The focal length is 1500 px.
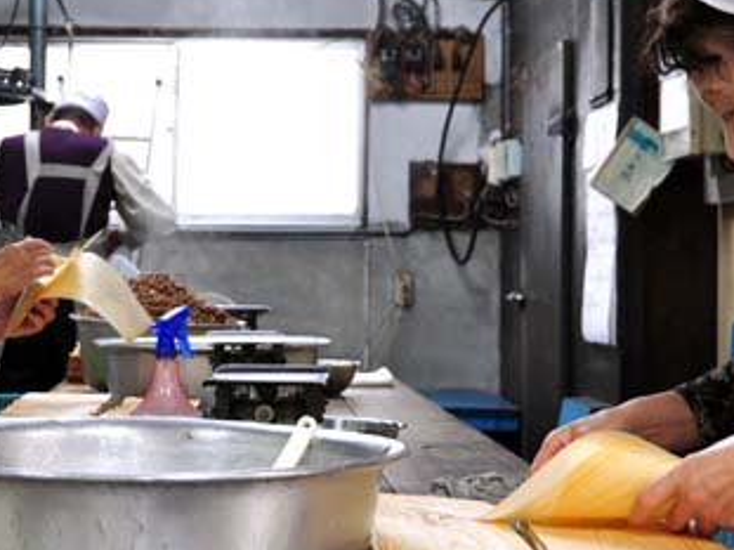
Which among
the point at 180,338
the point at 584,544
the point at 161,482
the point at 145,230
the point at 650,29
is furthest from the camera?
the point at 145,230

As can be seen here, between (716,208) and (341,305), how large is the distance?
296 cm

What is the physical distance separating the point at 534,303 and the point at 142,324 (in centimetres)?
419

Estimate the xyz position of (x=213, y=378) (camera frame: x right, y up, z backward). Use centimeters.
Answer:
(-24, -17, -237)

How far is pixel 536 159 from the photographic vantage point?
674cm

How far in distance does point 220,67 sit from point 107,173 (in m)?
2.01

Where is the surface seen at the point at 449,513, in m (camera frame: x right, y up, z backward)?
(0.09, -0.25, -1.57)

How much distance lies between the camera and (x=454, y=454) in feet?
8.22

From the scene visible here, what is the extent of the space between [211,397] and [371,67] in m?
5.30

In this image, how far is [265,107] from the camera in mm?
7620

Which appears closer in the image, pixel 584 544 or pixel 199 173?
pixel 584 544

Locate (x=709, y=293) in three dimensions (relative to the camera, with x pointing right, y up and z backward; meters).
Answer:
(1.14, -0.06, -5.08)

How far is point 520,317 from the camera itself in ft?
23.5

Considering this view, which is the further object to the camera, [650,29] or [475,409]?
[475,409]

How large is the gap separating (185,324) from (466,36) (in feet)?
17.3

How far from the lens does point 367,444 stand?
1381 mm

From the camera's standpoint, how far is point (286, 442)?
4.78 ft

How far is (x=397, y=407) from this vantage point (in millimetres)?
3388

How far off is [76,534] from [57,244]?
4.68 meters

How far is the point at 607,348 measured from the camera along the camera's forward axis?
5400 mm

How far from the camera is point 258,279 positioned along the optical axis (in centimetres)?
758

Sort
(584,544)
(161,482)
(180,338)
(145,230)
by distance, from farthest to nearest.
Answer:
(145,230)
(180,338)
(584,544)
(161,482)
